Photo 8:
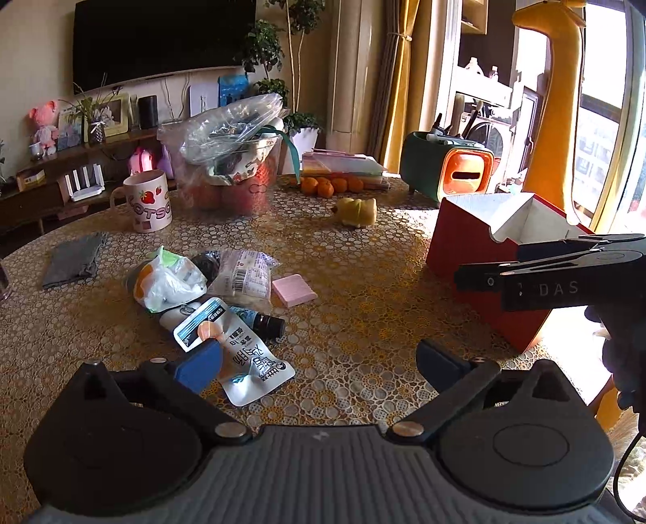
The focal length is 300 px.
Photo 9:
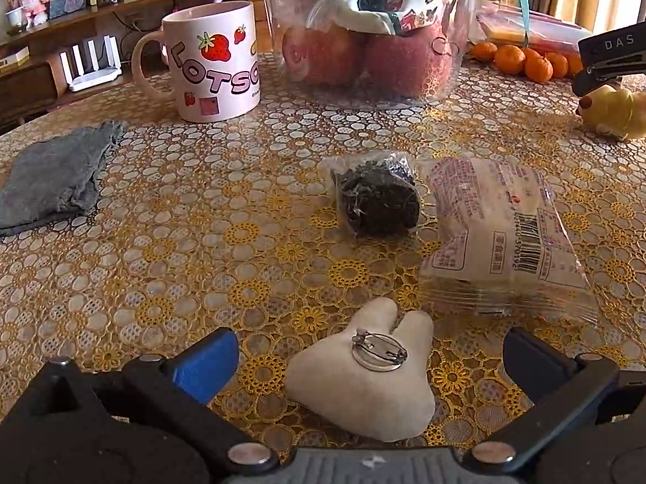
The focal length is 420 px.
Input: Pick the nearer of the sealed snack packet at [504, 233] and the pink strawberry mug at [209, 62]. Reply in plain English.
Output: It's the sealed snack packet.
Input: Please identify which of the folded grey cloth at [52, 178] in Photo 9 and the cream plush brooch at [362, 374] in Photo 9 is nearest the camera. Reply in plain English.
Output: Pretty sure it's the cream plush brooch.
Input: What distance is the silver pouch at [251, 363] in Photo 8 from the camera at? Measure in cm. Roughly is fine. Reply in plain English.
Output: Approximately 26 cm.
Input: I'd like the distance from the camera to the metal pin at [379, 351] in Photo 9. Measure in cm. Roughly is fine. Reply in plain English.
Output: I'd say 13 cm.
